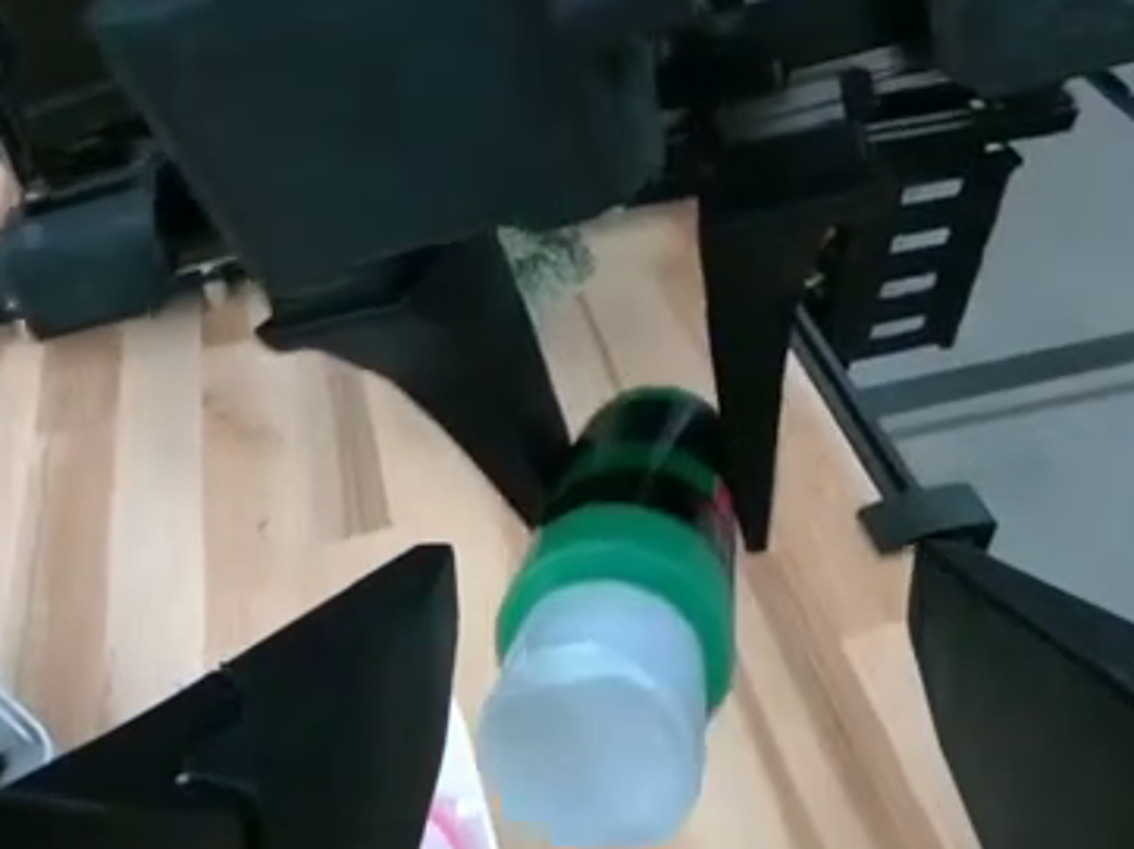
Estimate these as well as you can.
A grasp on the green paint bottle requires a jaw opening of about 30 mm.
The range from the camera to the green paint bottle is 128 mm.
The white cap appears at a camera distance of 115 mm.
